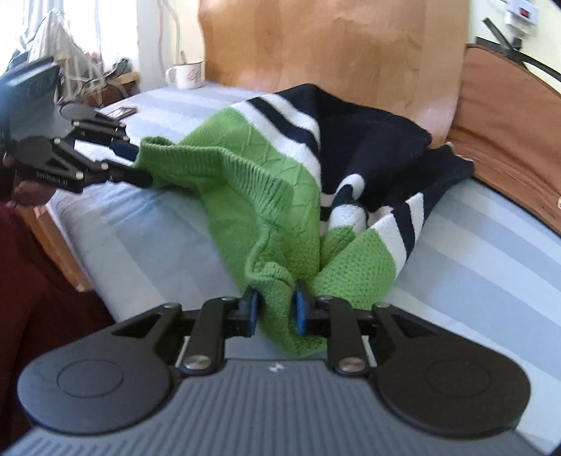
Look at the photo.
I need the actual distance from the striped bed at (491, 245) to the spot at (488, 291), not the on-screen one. 6.7 cm.
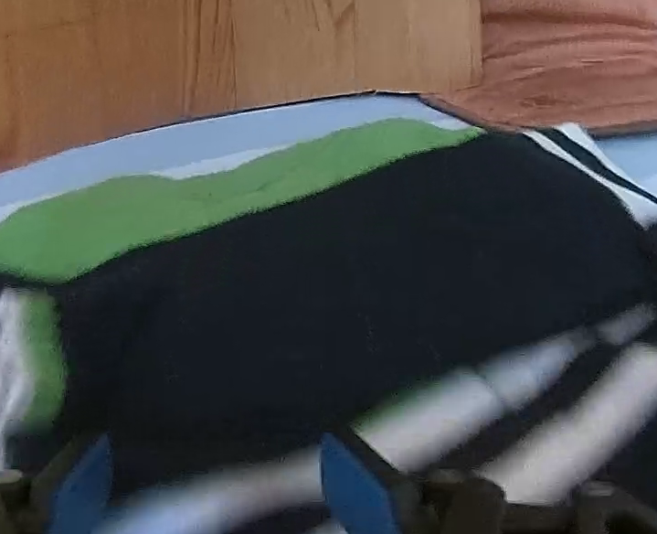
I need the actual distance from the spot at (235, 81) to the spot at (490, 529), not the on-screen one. 39.3 cm.
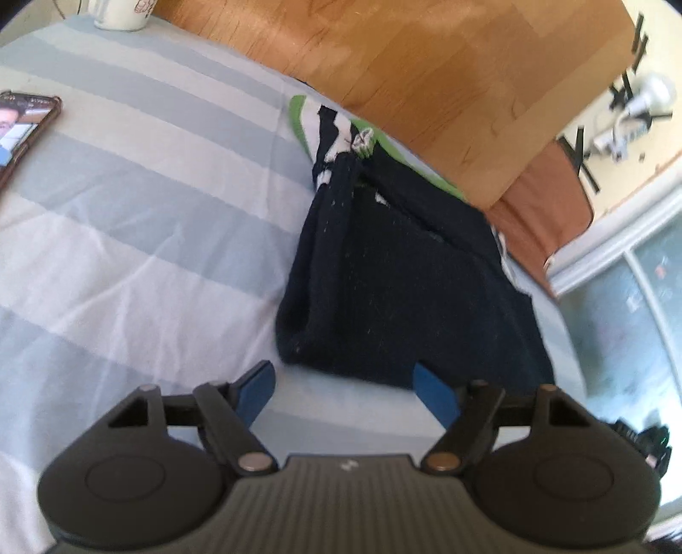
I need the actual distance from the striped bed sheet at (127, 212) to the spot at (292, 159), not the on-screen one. 15.1 cm.
